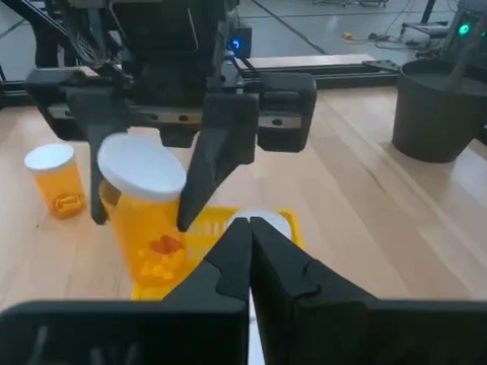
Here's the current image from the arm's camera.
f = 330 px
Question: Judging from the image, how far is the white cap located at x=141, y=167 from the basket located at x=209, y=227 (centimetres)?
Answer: 11.9 cm.

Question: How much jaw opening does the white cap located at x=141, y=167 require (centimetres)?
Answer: 4.4 cm.

